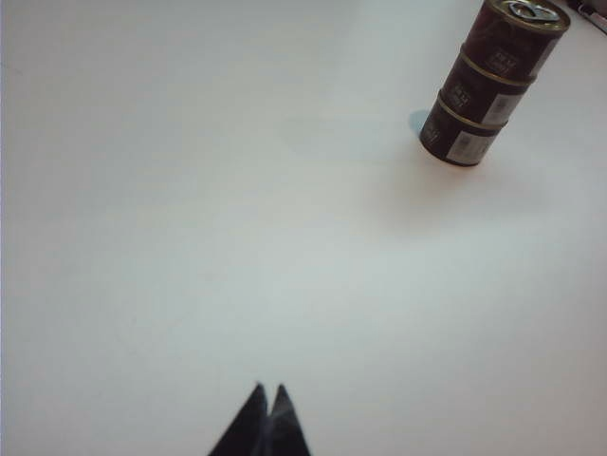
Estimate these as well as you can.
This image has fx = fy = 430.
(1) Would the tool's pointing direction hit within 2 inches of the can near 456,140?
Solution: No
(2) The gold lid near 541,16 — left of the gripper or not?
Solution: No
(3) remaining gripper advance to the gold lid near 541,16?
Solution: Around 22.9 centimeters to go.
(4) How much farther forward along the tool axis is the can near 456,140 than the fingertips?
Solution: Estimated 24.0 centimeters.
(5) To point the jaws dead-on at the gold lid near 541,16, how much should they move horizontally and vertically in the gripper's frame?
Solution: It's 14.6 centimeters to the right and 6.5 centimeters up.
